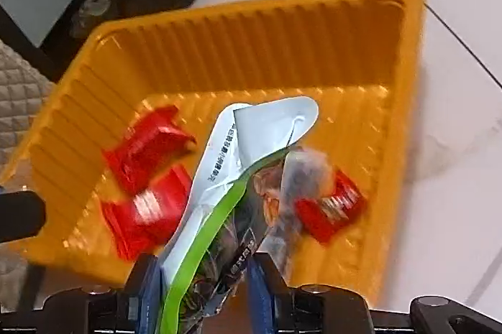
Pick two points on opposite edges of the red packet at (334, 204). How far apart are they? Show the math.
Physical size ≈ 3.7 cm
Edges: (305, 227), (357, 187)
Size in pixels = √((357 - 305)² + (227 - 187)²) = 66 px
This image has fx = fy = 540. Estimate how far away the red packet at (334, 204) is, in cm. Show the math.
Depth = focal length · physical size / size in pixels = 540 · 3.7 / 66 = 30.3 cm
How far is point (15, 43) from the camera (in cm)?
211.6
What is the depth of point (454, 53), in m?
0.35
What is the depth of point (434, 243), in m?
0.27
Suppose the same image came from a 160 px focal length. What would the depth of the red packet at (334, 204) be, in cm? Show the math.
Depth = focal length · physical size / size in pixels = 160 · 3.7 / 66 = 9.0 cm
